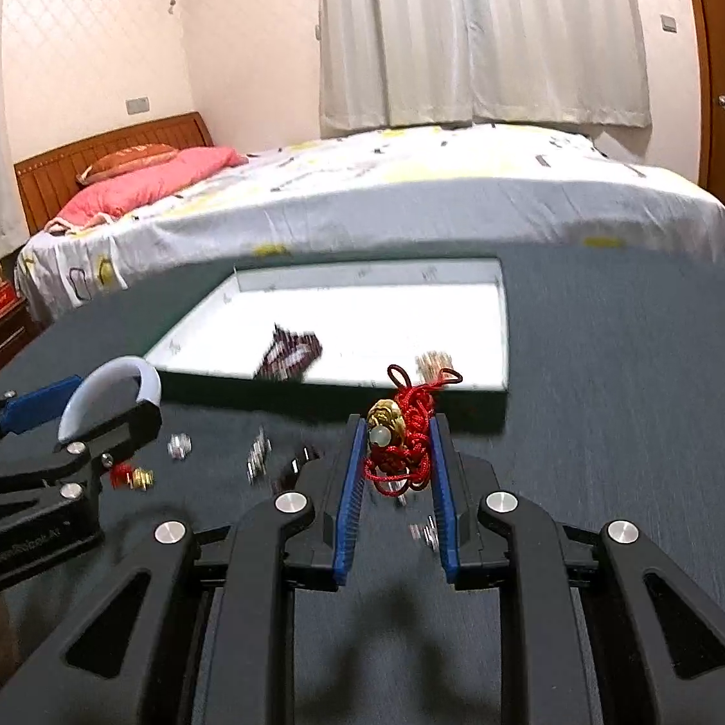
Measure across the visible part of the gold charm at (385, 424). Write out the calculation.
Real size ~ 1.5 cm
Edges: (382, 399), (389, 445)
Size in the image = sqrt((389 - 382)**2 + (445 - 399)**2) = 47 px
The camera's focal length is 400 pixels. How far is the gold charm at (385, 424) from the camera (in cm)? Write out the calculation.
Distance from the camera = focal length * real size / size in the image = 400 * 1.5 / 47 = 12.8 cm
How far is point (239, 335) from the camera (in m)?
0.396
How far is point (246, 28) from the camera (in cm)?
167.6
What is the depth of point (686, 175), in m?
1.614
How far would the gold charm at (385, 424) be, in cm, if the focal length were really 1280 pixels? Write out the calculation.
Distance from the camera = focal length * real size / size in the image = 1280 * 1.5 / 47 = 40.9 cm
